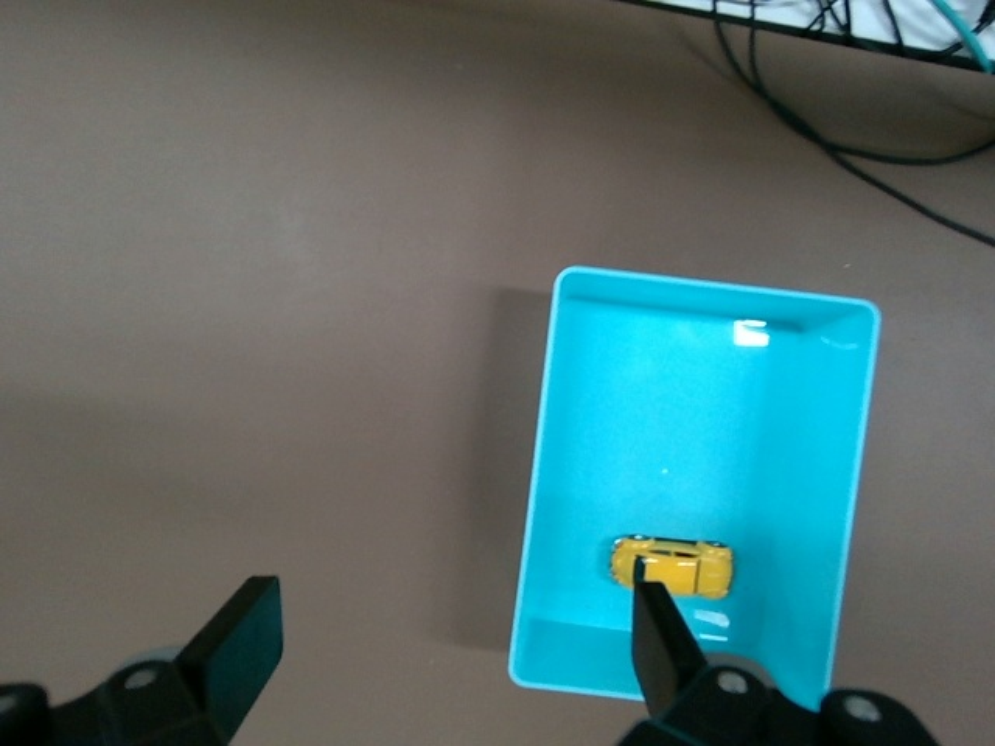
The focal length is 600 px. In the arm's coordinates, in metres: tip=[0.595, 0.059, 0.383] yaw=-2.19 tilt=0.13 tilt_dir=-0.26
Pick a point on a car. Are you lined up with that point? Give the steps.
Car: pixel (692, 568)
Going straight down, the gripper lands at: (505, 443)
Gap right in the picture ≈ 0.158 m
Gap up in the picture ≈ -0.105 m
Picture right, in the arm's axes = (cos(yaw), sin(yaw)) = (cos(-2.19), sin(-2.19)) = (-0.580, -0.814)
Picture up, in the arm's axes = (-sin(yaw), cos(yaw)) = (0.814, -0.580)
Move = gap right * picture right + gap up * picture up = 0.158 * (-0.580, -0.814) + (-0.105) * (0.814, -0.580) = (-0.177, -0.068) m
Goal = tip + move = (0.595, 0.059) + (-0.177, -0.068) = (0.418, -0.009) m
Length of the move = sqrt((-0.177)^2 + (-0.068)^2) = 0.190 m
Lined up (within 0.02 m)? 0.190 >= 0.02, so no
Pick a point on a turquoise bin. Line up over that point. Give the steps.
Turquoise bin: pixel (703, 411)
Going straight down, the gripper lands at: (505, 443)
Gap right in the picture ≈ 0.177 m
Gap up in the picture ≈ 0.027 m
Picture right, in the arm's axes = (cos(yaw), sin(yaw)) = (cos(-2.19), sin(-2.19)) = (-0.580, -0.814)
Picture up, in the arm's axes = (-sin(yaw), cos(yaw)) = (0.814, -0.580)
Move = gap right * picture right + gap up * picture up = 0.177 * (-0.580, -0.814) + 0.027 * (0.814, -0.580) = (-0.081, -0.160) m
Goal = tip + move = (0.595, 0.059) + (-0.081, -0.160) = (0.514, -0.101) m
Length of the move = sqrt((-0.081)^2 + (-0.160)^2) = 0.179 m
Lined up before moving (within 0.02 m)? 0.179 >= 0.02, so no
